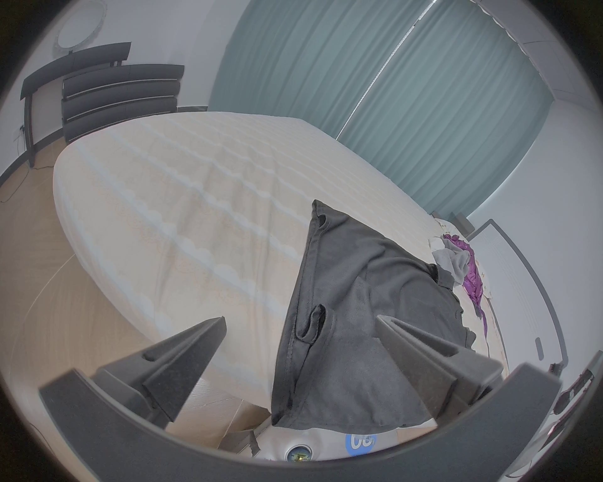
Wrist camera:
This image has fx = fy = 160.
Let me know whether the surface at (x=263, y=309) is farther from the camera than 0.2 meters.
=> No.
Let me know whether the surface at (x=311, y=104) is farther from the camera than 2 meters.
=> No.
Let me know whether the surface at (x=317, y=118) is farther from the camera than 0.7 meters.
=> Yes.
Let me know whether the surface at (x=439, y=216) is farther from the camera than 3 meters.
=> No.
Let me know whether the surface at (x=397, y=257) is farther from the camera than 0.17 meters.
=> Yes.
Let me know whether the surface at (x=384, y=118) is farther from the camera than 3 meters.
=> No.
